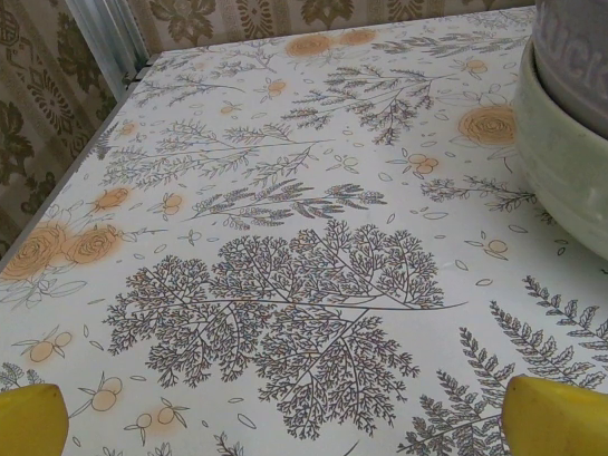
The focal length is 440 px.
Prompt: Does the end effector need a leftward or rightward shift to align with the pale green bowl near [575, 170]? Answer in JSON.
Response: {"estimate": "right"}

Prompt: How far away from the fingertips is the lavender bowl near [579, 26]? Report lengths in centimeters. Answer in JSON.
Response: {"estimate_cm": 13.0}

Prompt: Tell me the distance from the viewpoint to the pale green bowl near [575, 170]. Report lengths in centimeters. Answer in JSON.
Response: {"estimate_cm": 13.9}

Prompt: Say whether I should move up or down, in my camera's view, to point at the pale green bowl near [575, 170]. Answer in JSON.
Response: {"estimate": "up"}

